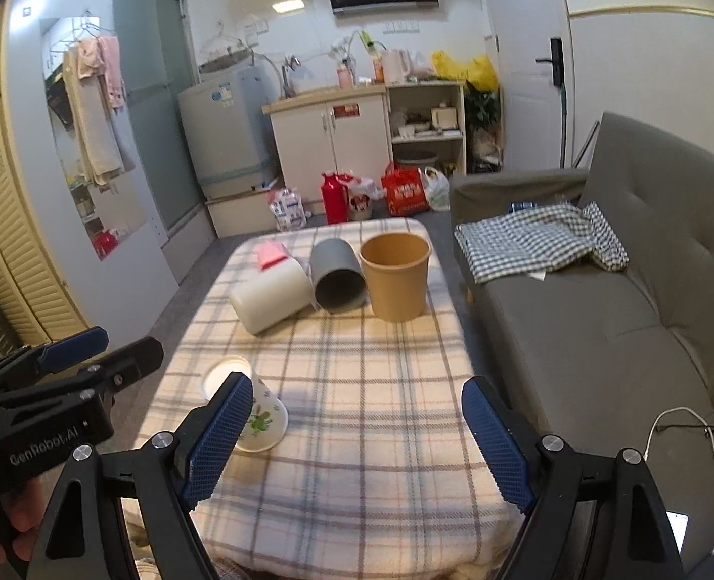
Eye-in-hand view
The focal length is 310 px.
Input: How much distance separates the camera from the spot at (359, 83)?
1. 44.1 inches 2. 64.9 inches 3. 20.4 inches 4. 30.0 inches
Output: 2.
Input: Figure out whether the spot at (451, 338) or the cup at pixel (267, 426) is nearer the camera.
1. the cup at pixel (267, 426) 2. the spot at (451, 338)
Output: 1.
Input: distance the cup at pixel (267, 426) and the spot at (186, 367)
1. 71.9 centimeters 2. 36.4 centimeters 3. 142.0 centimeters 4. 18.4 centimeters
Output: 4.
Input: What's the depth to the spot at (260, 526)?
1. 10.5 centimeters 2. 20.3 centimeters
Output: 2.
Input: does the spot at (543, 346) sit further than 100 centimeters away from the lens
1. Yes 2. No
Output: 2.
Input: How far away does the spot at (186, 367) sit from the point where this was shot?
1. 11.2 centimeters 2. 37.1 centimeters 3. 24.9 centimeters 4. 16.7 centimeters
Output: 2.
